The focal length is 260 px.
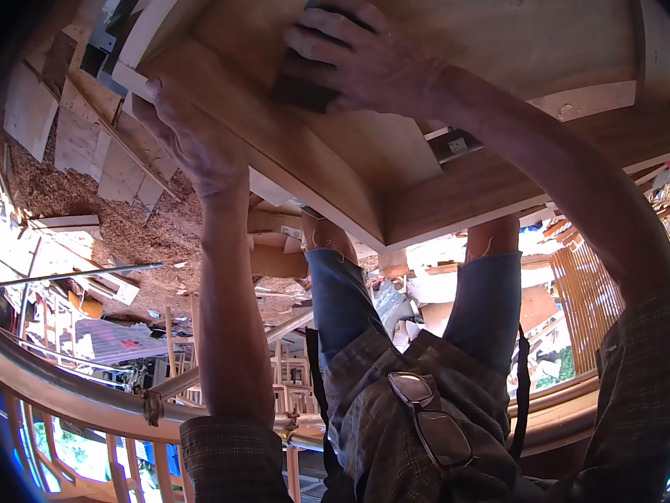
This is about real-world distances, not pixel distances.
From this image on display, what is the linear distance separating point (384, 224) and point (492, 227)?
0.159 metres

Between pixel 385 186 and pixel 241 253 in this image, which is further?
pixel 385 186

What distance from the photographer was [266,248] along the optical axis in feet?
3.875

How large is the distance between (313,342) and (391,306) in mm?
2113

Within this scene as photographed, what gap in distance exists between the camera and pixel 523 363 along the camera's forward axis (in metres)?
0.303

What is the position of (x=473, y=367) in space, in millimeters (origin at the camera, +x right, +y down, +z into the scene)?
(205, 174, 317)

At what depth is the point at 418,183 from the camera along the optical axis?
327 mm

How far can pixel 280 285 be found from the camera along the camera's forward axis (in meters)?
1.841

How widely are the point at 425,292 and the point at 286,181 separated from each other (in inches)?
85.68

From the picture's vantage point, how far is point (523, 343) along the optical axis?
1.055 feet

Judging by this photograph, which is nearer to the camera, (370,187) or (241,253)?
(241,253)

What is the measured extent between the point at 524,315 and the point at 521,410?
104.89 inches

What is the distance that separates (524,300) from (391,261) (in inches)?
89.20

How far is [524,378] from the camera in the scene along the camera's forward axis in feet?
0.926

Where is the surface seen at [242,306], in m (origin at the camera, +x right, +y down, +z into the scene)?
(-0.076, 0.044, 0.197)

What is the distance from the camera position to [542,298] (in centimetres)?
200.0

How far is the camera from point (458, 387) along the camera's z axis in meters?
0.292

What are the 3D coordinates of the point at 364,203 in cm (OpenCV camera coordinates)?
(3.6, -6.0, 31.4)

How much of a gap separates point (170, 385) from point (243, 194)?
605 mm

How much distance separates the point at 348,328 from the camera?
0.404 meters
